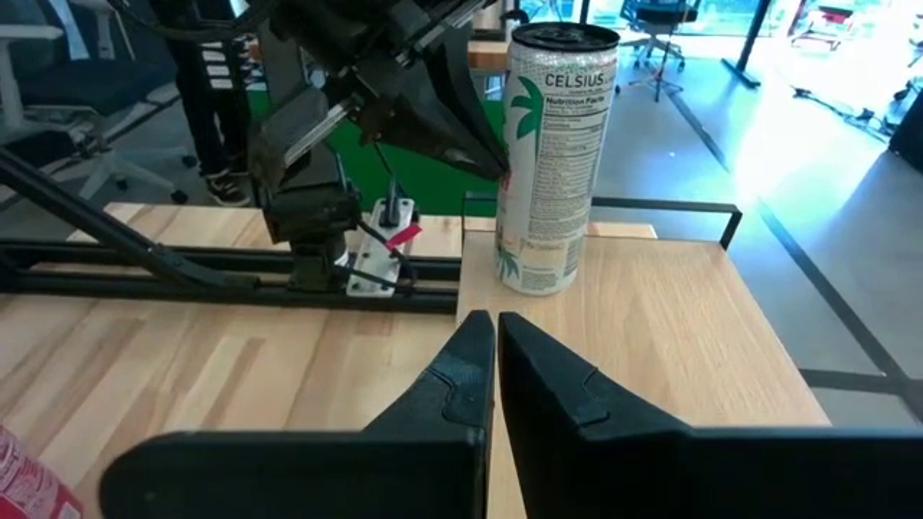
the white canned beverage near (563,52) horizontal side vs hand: right
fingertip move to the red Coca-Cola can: left 27.4 cm, down 18.9 cm, forward 12.3 cm
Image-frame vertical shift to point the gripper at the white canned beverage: up
